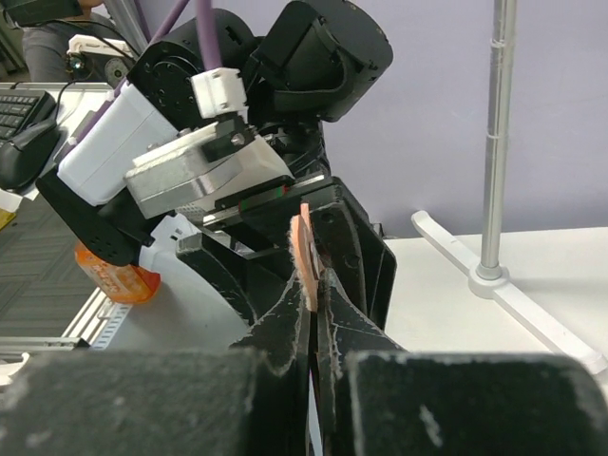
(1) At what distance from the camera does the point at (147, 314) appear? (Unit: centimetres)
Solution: Around 78 cm.
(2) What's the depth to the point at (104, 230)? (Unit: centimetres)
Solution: Around 43 cm.
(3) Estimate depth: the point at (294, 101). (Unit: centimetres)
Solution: Around 26 cm.
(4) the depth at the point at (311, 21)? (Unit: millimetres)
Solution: Around 228 mm.
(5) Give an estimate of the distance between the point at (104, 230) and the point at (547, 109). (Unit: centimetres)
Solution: Around 60 cm.
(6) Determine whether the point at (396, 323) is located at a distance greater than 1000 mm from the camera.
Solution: No.
